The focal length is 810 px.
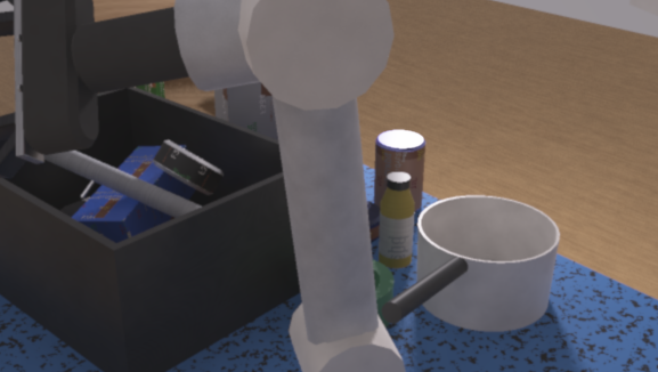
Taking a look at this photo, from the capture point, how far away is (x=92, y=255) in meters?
0.808

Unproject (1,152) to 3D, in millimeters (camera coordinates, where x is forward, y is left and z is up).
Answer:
(506, 203, 21)

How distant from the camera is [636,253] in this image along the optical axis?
2.743 m

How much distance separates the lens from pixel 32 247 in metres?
0.900

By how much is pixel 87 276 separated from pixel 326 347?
28.5 centimetres

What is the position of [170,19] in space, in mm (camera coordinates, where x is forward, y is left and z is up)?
(487, 95, 100)

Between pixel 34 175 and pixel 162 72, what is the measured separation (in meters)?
0.709

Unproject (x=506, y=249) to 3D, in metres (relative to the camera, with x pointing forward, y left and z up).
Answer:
(1.070, -0.236, -0.084)

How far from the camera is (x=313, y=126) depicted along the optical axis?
60.2 cm

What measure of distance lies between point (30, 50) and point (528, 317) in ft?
2.156

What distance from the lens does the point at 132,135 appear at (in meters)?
1.238

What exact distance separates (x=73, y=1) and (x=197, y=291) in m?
0.432

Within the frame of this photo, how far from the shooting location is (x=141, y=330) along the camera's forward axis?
0.834 meters

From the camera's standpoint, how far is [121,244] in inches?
30.90

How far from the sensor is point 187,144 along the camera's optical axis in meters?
1.147

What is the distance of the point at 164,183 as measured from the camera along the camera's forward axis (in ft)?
3.405
